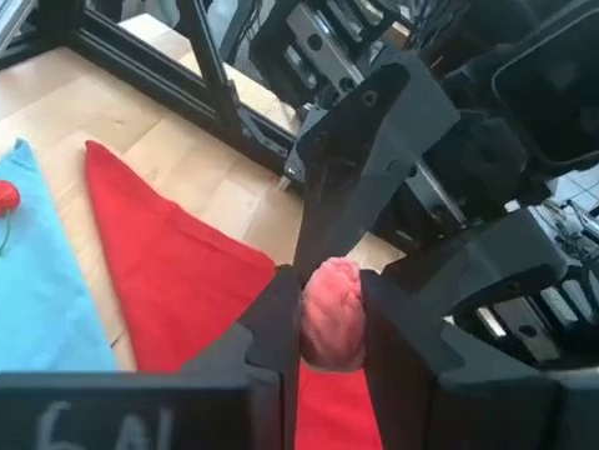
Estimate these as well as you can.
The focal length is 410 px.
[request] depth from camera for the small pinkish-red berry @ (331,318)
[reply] ~9.4cm
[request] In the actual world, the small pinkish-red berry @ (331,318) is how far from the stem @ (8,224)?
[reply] ~24.5cm
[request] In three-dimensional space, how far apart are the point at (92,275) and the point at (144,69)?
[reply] ~23.3cm
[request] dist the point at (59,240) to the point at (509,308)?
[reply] ~26.2cm
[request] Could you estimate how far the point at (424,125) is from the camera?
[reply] ~13.2cm
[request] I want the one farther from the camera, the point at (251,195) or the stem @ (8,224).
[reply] The point at (251,195)
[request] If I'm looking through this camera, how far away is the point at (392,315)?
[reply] ~7.7cm
